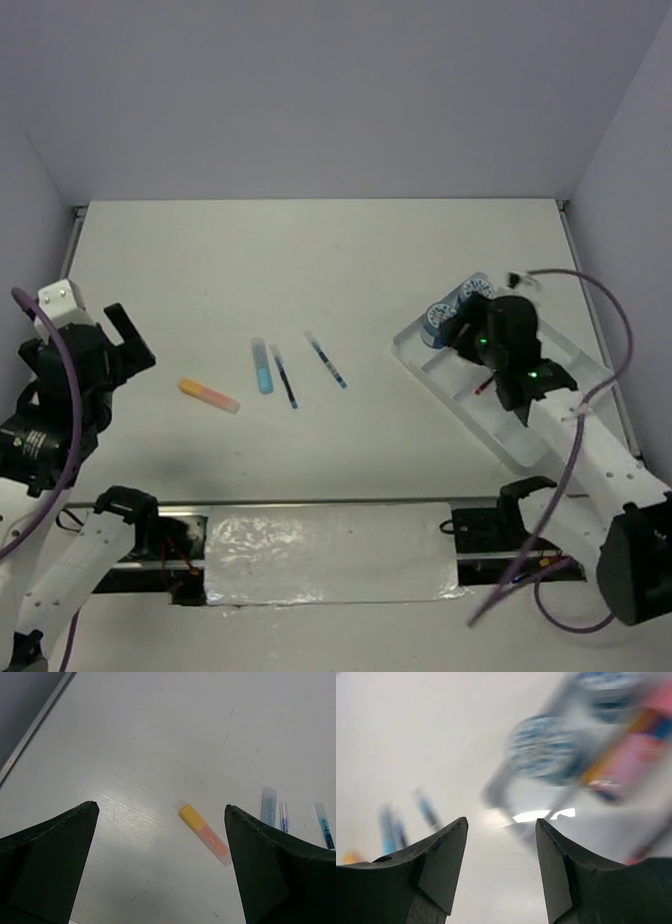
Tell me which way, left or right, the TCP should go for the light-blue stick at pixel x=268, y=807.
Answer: right
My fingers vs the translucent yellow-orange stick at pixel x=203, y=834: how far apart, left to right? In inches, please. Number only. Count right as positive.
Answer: 2.4
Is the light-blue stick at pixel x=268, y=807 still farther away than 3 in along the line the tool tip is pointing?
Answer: Yes.
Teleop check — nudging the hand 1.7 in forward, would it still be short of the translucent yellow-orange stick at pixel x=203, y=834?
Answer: Yes.
